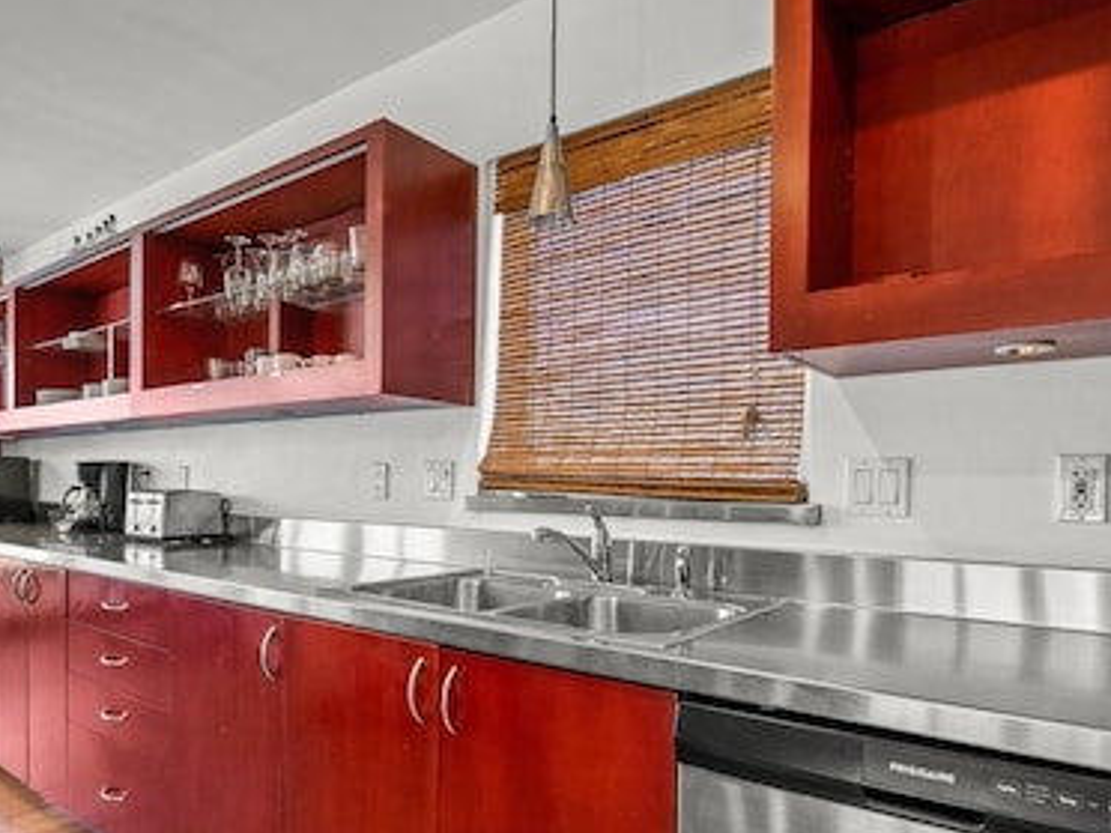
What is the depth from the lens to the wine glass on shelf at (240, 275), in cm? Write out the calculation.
Edge pixels: (238, 235), (238, 314)
Actual span across the view ~ 26.8 cm
Span in pixels = 314 - 235 = 79 px
Focal length ~ 840 px
Depth = focal length * actual span / span in pixels = 840 * 26.8 / 79 = 285.0 cm
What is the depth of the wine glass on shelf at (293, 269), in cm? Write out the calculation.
Edge pixels: (297, 229), (294, 298)
Actual span across the view ~ 21.7 cm
Span in pixels = sqrt((297 - 294)**2 + (298 - 229)**2) = 69 px
Depth = focal length * actual span / span in pixels = 840 * 21.7 / 69 = 264.2 cm
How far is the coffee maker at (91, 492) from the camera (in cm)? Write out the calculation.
Edge pixels: (61, 495), (128, 495)
Actual span across the view ~ 27.6 cm
Span in pixels = 128 - 61 = 67 px
Depth = focal length * actual span / span in pixels = 840 * 27.6 / 67 = 346.0 cm
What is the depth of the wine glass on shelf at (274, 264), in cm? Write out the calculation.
Edge pixels: (280, 234), (272, 302)
Actual span across the view ~ 22.1 cm
Span in pixels = sqrt((280 - 272)**2 + (302 - 234)**2) = 68 px
Depth = focal length * actual span / span in pixels = 840 * 22.1 / 68 = 273.0 cm
